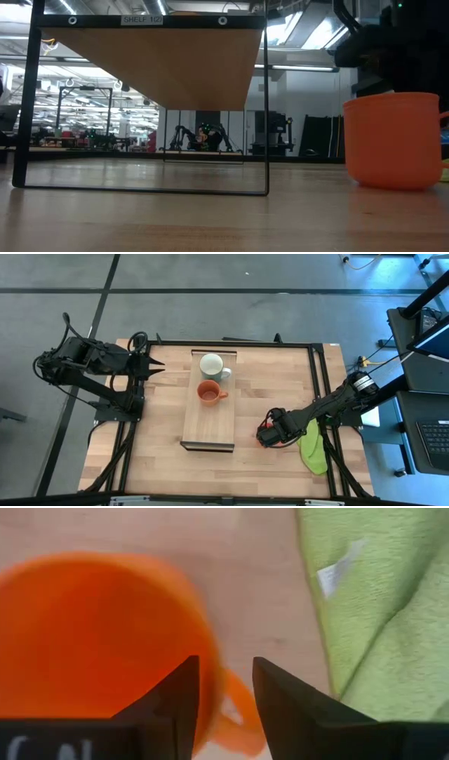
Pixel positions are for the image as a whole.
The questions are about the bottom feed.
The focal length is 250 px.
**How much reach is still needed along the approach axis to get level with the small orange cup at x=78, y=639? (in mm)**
34 millimetres

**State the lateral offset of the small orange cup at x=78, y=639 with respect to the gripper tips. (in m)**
0.085 metres left

